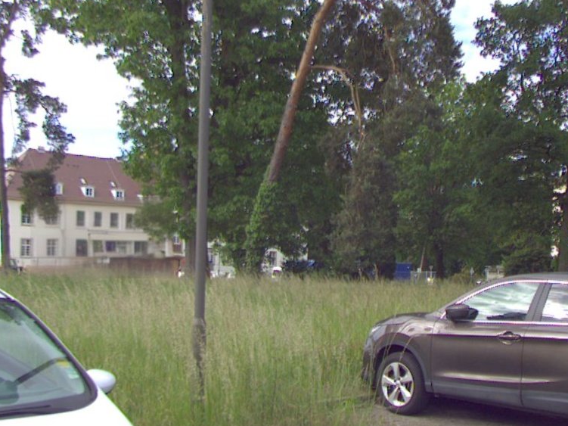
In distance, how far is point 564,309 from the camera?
725 cm

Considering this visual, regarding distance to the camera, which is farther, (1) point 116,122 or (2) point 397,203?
(2) point 397,203

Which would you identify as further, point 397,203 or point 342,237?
point 397,203

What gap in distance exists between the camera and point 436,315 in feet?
26.1

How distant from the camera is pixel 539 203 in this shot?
143 feet

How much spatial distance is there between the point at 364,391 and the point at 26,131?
42.1 meters

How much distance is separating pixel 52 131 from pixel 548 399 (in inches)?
1685

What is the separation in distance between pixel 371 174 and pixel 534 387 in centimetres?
2176

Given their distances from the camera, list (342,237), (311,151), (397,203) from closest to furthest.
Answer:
(342,237) → (311,151) → (397,203)

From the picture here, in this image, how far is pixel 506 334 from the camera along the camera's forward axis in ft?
23.4

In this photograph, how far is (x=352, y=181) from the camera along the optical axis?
95.0 ft

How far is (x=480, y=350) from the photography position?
7.39m

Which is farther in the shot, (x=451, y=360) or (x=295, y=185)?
(x=295, y=185)

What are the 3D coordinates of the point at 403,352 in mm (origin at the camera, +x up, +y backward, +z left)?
(-1494, -8237, -1333)

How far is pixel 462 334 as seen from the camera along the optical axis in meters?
7.52

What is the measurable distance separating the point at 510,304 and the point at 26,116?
42.8 m

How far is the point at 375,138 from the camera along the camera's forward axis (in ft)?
96.1

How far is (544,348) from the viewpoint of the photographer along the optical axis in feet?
22.5

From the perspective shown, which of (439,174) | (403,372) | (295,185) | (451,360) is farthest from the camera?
(439,174)

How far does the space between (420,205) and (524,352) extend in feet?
172

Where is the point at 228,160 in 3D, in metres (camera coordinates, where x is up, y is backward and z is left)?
(2.11, -32.06, 2.33)

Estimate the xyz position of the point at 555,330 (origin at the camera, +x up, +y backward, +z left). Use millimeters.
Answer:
(-1037, -6796, -2504)

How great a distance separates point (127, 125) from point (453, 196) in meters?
33.0
